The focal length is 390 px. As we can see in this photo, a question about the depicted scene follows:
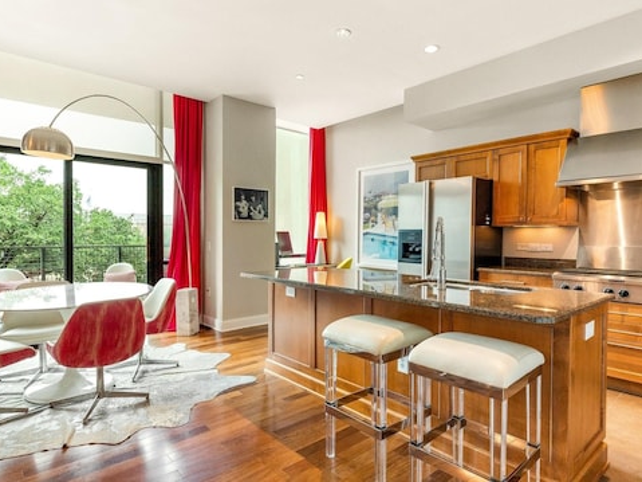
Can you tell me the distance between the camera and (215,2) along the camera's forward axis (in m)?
3.07

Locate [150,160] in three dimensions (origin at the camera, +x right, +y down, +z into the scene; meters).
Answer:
(-2.25, -1.06, 5.26)

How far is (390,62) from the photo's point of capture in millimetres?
4088

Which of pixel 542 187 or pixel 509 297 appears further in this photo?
pixel 542 187

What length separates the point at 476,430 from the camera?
2.16 m

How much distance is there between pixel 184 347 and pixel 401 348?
3.11m

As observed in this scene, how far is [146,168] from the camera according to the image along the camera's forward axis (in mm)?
5347

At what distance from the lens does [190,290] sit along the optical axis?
5.02 m

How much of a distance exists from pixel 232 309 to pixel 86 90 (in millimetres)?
3204

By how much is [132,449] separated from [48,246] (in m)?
3.26

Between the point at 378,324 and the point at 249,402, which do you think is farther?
the point at 249,402

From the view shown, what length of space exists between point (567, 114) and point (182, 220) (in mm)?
4691

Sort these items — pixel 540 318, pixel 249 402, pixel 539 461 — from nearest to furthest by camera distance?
pixel 540 318, pixel 539 461, pixel 249 402

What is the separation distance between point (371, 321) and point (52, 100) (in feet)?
15.0

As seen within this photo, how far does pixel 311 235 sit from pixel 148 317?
3456 mm

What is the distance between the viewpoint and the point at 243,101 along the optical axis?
5302 mm

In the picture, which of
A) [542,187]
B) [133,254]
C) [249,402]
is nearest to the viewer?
[249,402]

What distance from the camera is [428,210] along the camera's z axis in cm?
458

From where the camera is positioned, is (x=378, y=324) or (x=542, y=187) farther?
(x=542, y=187)

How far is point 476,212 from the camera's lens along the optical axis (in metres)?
4.20

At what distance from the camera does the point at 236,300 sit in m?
5.29

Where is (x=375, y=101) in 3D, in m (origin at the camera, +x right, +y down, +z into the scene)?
(0.75, -1.89, 5.33)

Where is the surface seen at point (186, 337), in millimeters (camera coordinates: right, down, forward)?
(-1641, 1184, 4873)
